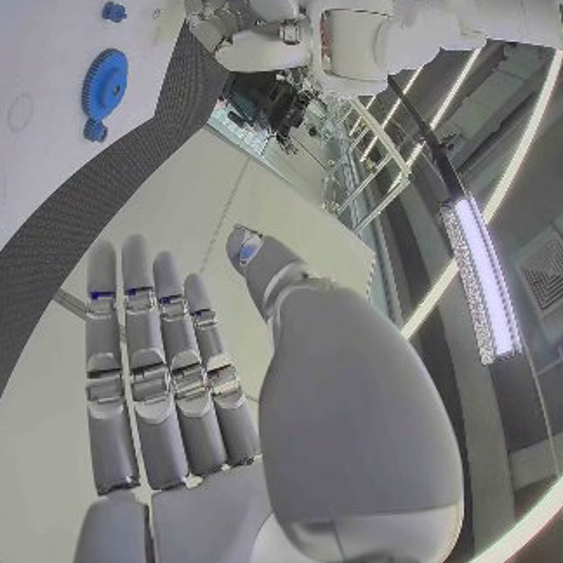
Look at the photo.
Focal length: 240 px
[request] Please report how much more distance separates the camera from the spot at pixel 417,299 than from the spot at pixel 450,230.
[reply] 1.54 metres
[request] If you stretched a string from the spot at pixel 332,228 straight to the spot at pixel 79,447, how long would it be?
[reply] 1.52 metres
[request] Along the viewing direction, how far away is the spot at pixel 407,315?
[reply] 2.08 metres
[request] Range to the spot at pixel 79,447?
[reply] 0.66 metres
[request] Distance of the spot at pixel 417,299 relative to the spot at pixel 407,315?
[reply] 0.18 metres
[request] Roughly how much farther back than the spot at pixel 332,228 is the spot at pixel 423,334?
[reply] 0.65 metres
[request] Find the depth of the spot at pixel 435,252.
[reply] 2.15 metres
